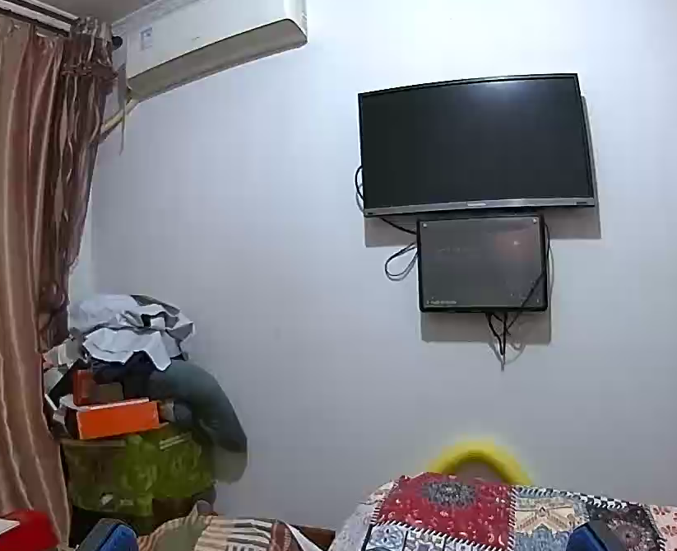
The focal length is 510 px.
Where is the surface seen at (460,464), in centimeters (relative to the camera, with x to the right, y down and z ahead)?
(39.3, 59.4, 151.3)

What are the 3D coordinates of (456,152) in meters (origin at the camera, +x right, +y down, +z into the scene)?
(0.358, -0.389, 1.522)

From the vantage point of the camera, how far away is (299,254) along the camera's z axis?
1.785 m

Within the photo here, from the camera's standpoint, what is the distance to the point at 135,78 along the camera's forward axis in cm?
202.3

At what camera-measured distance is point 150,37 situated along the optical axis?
1.969 metres

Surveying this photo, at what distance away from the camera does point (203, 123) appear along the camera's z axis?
6.527 feet

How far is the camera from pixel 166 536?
1097 mm

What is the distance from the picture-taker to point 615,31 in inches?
55.13

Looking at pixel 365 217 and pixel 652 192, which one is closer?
pixel 652 192

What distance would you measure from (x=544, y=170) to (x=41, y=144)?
1930 millimetres

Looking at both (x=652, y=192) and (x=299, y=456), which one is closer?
(x=652, y=192)

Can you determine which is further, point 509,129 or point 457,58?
point 457,58

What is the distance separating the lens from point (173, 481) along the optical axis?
62.50 inches

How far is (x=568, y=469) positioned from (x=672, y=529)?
0.760 meters

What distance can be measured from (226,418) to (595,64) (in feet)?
5.778

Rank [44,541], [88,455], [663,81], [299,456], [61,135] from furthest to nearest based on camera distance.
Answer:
[61,135] → [299,456] → [88,455] → [663,81] → [44,541]

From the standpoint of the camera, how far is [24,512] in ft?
3.426

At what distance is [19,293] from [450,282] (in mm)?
1556

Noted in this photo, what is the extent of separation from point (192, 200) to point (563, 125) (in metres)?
1.384

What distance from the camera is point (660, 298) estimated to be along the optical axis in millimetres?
1322

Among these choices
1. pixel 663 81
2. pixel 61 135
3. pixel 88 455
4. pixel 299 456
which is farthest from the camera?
pixel 61 135

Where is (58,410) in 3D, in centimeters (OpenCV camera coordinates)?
(-99.9, 43.3, 156.8)

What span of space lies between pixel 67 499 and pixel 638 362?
2.022 meters
